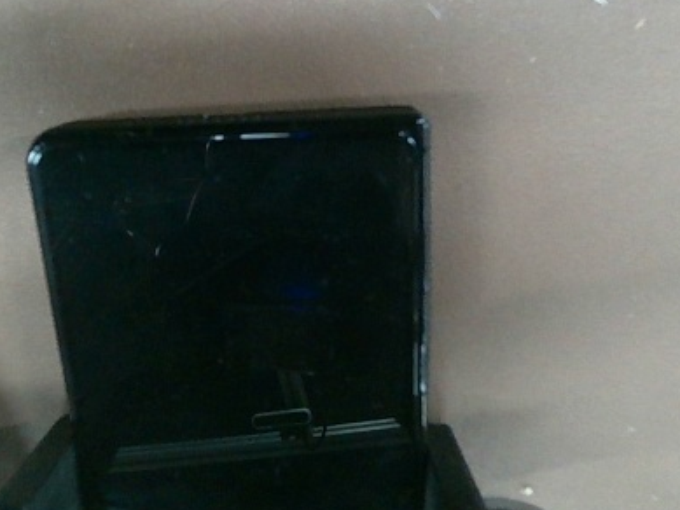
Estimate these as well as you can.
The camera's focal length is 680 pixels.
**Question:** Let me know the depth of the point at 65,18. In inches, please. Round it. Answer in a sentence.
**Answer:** The point at 65,18 lies at roughly 5 inches from the camera.

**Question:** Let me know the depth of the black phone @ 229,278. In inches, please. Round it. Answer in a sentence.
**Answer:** The z-distance from the camera to the black phone @ 229,278 is 5 inches.

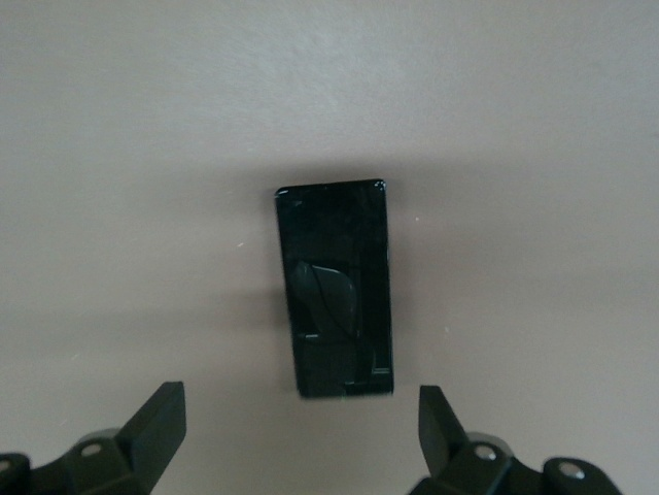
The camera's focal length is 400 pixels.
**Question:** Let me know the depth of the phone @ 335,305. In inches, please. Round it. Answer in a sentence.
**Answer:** The phone @ 335,305 lies at roughly 11 inches from the camera.

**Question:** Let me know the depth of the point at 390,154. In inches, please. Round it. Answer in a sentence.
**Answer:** The z-distance from the camera to the point at 390,154 is 10 inches.

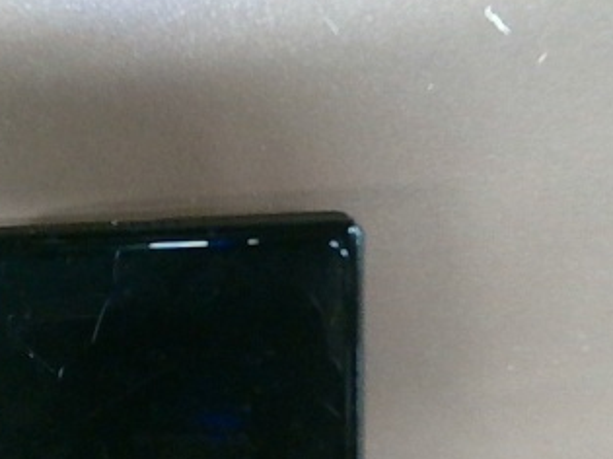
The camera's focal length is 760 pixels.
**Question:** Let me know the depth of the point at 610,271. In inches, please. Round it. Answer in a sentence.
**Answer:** The point at 610,271 lies at roughly 6 inches from the camera.

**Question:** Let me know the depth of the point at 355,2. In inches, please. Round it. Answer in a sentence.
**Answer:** The z-distance from the camera to the point at 355,2 is 5 inches.

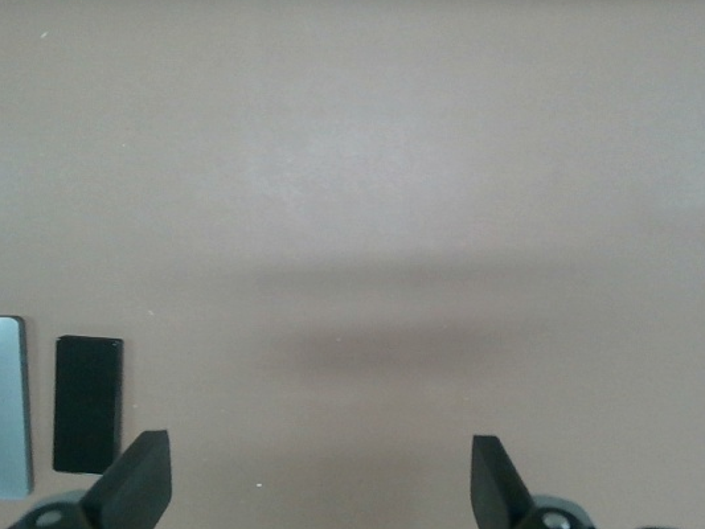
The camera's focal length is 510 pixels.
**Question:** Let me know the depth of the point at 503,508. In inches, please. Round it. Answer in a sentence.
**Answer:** The point at 503,508 lies at roughly 5 inches from the camera.

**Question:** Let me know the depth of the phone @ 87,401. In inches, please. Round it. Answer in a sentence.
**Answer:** The z-distance from the camera to the phone @ 87,401 is 23 inches.

